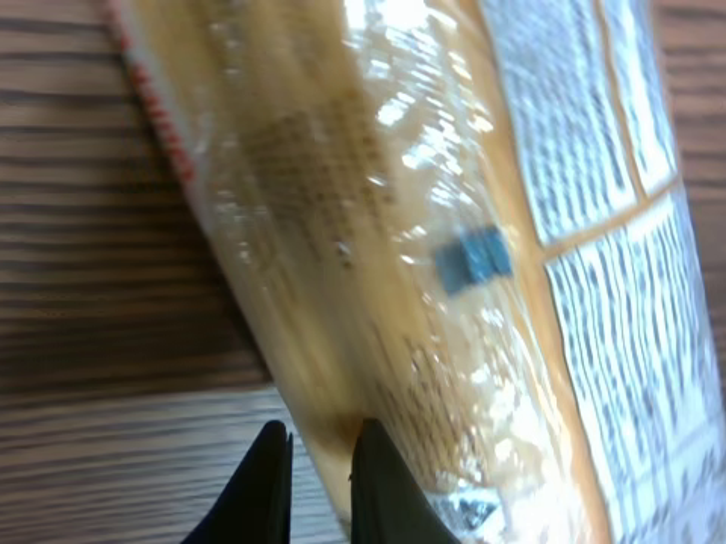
Query: Is it the case that point <439, 204> lies farther from the camera than point <179, 250>?
Result: nope
Query: Point <298, 488> closer than point <521, 312>?
Result: nope
Query: From where this photo was taken, how far away is point <171, 277>? Roughly is fine.
Result: 0.10 m
Query: What's the depth of point <313, 292> in this frame? Roughly is fine.
Result: 0.08 m
Query: Please tell me the depth of point <8, 404> as seen from the camera. Roughly is fine.
Result: 0.10 m
